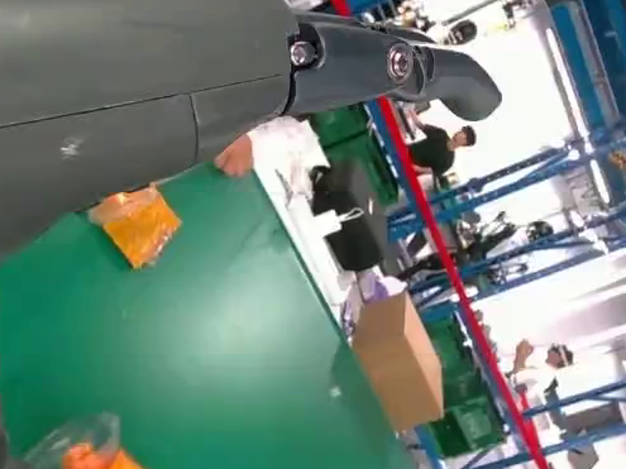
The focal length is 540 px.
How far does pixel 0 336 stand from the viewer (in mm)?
410

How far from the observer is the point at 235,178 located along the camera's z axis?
865 millimetres

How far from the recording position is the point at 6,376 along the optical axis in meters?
0.402

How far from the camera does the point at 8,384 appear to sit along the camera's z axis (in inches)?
15.76
